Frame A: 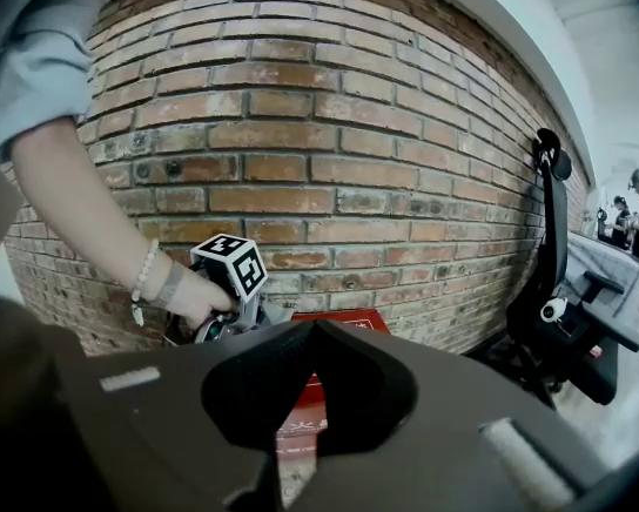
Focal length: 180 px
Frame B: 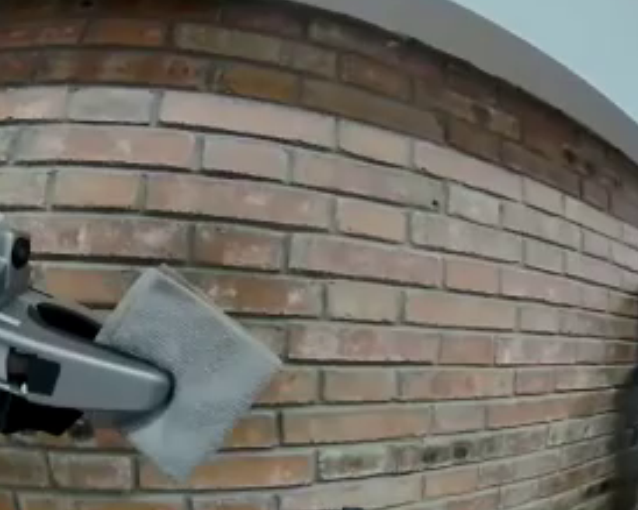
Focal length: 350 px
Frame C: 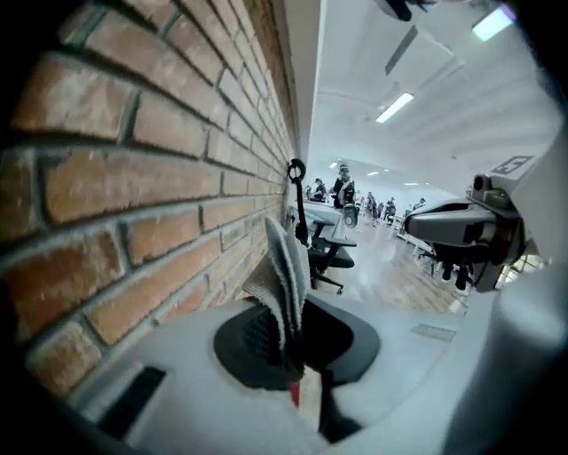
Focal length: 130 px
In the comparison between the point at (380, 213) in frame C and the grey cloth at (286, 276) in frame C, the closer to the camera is the grey cloth at (286, 276) in frame C.
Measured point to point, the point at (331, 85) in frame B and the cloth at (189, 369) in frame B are 473mm apart.
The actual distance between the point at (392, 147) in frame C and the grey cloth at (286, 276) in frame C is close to 4454mm.
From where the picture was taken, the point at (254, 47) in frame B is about 499mm away.
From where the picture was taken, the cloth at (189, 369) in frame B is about 186mm away.
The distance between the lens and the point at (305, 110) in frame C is 693mm.
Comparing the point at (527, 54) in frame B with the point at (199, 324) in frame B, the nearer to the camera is the point at (199, 324) in frame B.
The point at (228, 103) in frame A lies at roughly 227mm from the camera.
